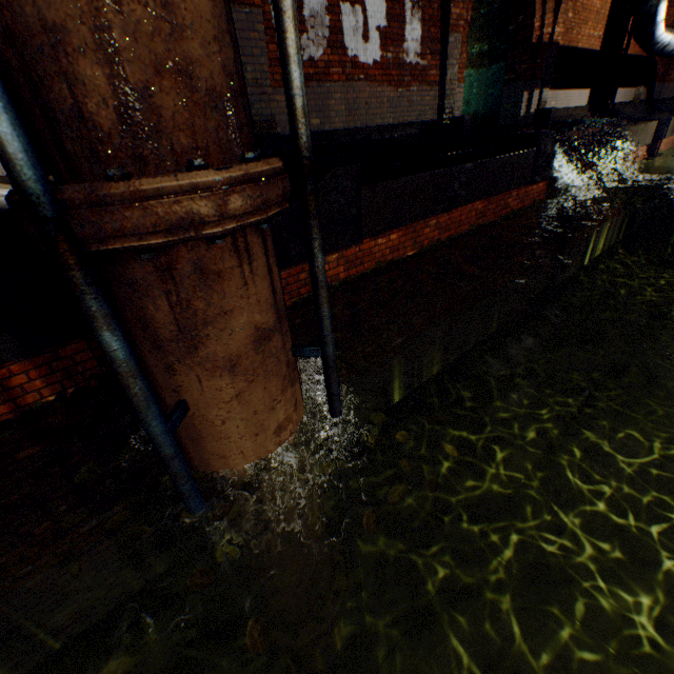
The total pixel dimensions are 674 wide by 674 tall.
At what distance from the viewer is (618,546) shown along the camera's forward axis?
17.5 ft

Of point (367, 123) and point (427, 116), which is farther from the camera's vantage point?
point (427, 116)

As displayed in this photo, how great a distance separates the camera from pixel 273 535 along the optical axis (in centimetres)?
265

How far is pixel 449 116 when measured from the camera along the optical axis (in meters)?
8.07

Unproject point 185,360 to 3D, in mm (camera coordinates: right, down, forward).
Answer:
(-788, 124, 1758)

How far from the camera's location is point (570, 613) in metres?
4.55

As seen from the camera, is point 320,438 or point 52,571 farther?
point 320,438

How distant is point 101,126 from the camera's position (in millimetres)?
1229

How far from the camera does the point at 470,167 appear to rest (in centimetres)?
579

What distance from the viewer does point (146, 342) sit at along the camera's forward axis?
1712mm

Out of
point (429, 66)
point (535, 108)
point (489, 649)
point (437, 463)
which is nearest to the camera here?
point (489, 649)

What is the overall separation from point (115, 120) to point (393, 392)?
6219 millimetres

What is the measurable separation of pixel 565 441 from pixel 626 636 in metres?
3.26

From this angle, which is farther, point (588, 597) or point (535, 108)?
point (535, 108)

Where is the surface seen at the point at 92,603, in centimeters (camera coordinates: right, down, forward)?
(-294, 321, 405)

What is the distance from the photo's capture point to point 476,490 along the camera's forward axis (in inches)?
238

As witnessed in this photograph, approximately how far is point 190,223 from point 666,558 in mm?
7786

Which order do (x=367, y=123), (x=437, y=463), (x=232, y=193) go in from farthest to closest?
(x=367, y=123)
(x=437, y=463)
(x=232, y=193)

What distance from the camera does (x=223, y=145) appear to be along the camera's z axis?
1.47 m

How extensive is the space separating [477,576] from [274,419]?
483 centimetres

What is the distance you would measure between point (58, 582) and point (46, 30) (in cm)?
499

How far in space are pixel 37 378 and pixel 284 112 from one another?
5323 mm

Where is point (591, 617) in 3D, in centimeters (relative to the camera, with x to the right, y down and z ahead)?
(339, 374, 449)
